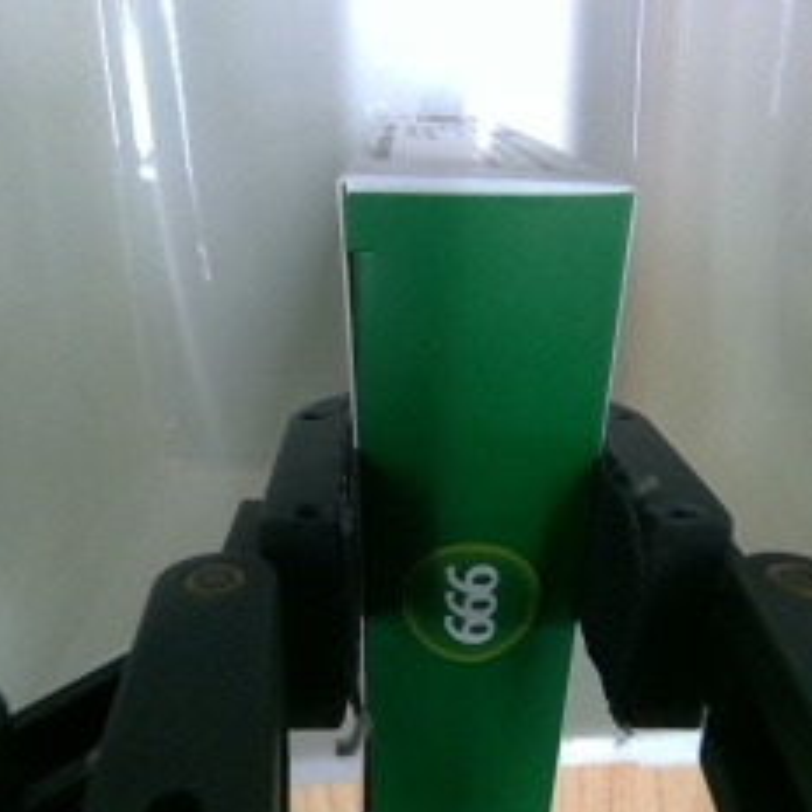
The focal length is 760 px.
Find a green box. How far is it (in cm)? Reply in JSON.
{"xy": [481, 218], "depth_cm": 7.7}
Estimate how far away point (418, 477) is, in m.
0.088
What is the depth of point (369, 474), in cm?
8.7
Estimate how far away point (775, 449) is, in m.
0.165
